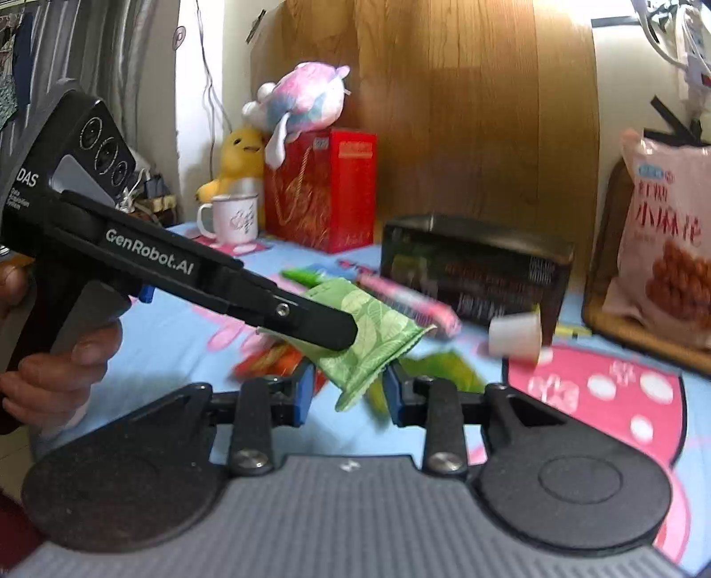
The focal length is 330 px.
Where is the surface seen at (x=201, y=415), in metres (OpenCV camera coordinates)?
(-0.036, 0.033, 0.072)

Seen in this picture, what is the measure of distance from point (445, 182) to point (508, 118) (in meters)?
0.147

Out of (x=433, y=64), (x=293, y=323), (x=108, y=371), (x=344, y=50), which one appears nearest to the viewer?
(x=293, y=323)

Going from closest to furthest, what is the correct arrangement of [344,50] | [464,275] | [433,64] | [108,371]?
1. [108,371]
2. [464,275]
3. [433,64]
4. [344,50]

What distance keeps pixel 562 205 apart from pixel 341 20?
20.34 inches

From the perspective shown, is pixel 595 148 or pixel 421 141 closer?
pixel 595 148

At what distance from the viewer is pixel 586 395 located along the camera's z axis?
0.195m

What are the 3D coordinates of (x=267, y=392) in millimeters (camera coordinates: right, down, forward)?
(-22, 30, 86)

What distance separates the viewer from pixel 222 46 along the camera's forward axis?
0.721m

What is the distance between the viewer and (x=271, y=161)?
0.506m

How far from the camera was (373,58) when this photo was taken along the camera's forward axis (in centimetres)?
49.2

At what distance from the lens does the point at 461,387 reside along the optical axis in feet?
0.698

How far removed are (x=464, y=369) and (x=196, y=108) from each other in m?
0.903

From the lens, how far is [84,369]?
0.411 ft

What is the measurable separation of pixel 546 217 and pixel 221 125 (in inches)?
33.22

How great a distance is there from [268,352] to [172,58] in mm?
881

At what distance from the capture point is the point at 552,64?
0.312m

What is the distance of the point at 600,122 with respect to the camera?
29.6 cm

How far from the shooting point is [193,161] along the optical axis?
0.804 m

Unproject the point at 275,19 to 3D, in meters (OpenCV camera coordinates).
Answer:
(-0.166, -0.614, 0.578)

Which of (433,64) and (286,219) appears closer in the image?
(433,64)

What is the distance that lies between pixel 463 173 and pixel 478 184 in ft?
0.097

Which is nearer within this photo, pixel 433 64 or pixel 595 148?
pixel 595 148
